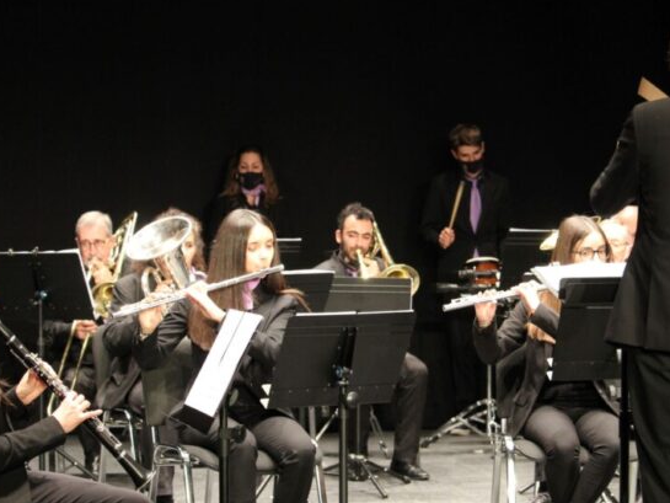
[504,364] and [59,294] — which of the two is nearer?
[504,364]

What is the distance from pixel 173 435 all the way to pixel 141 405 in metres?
1.41

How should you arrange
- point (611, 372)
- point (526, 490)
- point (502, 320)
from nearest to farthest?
point (611, 372)
point (526, 490)
point (502, 320)

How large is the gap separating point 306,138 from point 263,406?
6.31 meters

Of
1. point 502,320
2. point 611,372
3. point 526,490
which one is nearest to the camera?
point 611,372

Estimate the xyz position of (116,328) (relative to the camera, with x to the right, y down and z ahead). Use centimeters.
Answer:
(-89, 32, 914)

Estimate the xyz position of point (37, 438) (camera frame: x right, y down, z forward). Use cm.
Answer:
(-80, 50, 602)

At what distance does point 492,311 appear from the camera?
8464mm

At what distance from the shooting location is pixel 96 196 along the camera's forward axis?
13550 mm

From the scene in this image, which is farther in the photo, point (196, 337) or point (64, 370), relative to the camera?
point (64, 370)

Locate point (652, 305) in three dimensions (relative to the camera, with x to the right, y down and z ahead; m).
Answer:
(0.79, 0.14, 5.56)

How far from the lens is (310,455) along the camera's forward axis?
7750 mm

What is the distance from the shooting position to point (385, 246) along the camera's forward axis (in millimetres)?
13636

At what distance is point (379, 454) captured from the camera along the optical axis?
1267cm

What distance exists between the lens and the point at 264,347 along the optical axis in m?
7.75

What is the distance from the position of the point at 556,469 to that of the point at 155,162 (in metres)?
6.51

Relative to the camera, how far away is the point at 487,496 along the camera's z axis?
1055 cm

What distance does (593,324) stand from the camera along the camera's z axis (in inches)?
279

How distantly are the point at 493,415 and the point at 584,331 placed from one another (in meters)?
6.11

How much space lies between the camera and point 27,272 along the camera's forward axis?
10295 mm

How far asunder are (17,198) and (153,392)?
5.08 meters

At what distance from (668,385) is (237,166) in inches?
323

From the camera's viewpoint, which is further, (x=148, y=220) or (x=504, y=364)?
(x=148, y=220)
